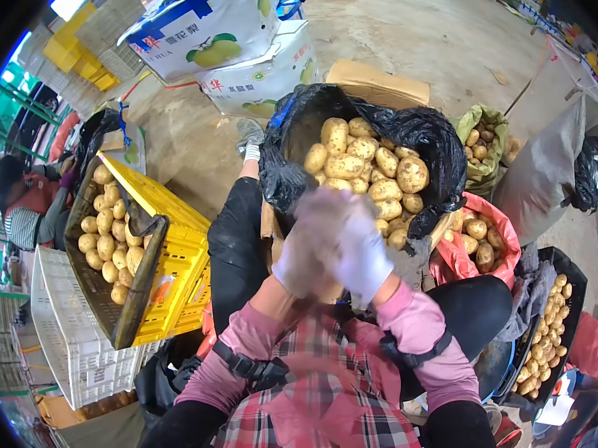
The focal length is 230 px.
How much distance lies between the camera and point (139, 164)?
3.296 ft

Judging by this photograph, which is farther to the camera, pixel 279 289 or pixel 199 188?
pixel 199 188

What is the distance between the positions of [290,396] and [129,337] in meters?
0.486

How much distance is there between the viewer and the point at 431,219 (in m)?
0.460

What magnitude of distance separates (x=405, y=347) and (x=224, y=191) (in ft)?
2.922

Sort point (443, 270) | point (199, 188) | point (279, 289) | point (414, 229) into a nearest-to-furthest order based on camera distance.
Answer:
point (279, 289)
point (414, 229)
point (443, 270)
point (199, 188)

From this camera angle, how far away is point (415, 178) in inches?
21.41

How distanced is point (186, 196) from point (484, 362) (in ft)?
4.637

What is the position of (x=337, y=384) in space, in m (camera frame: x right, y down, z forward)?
(0.055, 0.235, 0.273)

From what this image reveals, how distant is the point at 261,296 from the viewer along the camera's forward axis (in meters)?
0.322

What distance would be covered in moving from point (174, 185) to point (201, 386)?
3.173 feet

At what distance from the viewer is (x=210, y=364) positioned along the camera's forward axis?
0.284 m

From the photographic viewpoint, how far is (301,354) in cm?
39.5

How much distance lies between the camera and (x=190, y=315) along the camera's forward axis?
726 mm

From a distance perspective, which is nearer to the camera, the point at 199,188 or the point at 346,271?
the point at 346,271

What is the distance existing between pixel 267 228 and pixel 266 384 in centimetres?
29.8

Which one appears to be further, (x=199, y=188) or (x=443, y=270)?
(x=199, y=188)

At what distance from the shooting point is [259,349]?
0.298 metres

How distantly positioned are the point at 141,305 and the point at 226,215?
323 mm

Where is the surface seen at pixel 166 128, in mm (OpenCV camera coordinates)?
(-785, -575, 1111)

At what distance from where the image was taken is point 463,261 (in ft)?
1.605

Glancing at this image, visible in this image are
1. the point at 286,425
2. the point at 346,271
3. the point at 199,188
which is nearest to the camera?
the point at 286,425

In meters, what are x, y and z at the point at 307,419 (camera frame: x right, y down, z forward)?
(0.006, 0.214, 0.185)
